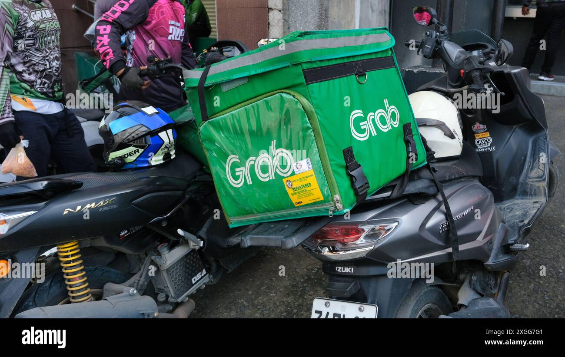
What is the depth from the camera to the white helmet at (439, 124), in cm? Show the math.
Edges: (428, 90), (449, 158)
Actual size parallel to the image plane ≈ 38.3 cm
Size in pixels = √((449 - 428)² + (158 - 90)²) = 71 px
Focal length ≈ 490 px
Distance = focal length × actual size / size in pixels = 490 × 38.3 / 71 = 264.3 cm
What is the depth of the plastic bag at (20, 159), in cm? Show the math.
Edges: (21, 140), (21, 176)
Actual size parallel to the image plane ≈ 21.0 cm
Size in pixels = 176 - 140 = 36 px
Distance = focal length × actual size / size in pixels = 490 × 21.0 / 36 = 285.8 cm
